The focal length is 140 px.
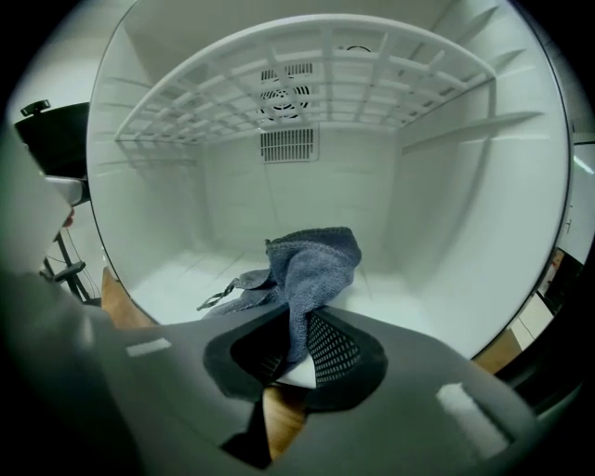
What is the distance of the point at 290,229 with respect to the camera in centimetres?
25.7

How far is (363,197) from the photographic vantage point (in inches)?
8.36

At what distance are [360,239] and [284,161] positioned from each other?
0.187 metres

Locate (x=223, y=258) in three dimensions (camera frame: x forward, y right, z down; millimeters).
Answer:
(214, -128, 39)

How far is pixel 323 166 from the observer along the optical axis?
0.209 m

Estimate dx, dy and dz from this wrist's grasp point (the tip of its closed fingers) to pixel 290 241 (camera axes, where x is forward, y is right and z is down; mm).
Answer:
(5, -1, -48)

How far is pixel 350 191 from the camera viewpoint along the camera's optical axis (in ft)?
0.702

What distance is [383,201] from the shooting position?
207 mm

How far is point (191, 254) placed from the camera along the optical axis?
8.62 inches

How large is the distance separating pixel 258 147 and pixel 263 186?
2.74 inches

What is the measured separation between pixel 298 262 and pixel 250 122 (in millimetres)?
198

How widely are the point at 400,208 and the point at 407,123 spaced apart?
0.378 feet

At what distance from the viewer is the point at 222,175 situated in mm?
242

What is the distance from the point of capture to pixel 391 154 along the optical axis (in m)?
0.177

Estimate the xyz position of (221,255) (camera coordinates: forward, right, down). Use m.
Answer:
(0.224, -0.137, 0.035)

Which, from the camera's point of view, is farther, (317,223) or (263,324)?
(317,223)

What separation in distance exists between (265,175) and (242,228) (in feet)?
0.380

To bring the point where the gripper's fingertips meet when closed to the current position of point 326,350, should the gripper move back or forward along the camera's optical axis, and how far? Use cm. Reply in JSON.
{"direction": "back", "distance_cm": 3.4}

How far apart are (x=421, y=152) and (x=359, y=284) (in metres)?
0.172

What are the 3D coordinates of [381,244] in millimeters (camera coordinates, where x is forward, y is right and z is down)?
(223, 139, 15)

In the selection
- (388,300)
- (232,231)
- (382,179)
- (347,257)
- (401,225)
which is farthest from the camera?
(232,231)

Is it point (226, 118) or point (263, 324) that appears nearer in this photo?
point (263, 324)

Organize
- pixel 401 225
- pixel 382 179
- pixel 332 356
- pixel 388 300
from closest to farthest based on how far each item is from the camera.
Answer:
pixel 332 356 → pixel 388 300 → pixel 401 225 → pixel 382 179

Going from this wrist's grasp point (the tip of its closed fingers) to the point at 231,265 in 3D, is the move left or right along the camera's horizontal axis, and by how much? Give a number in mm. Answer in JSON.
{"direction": "left", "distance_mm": 98}

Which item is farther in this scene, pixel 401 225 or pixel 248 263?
pixel 248 263

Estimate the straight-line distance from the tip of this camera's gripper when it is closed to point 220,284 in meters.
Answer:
0.112

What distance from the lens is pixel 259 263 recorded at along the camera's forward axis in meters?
0.205
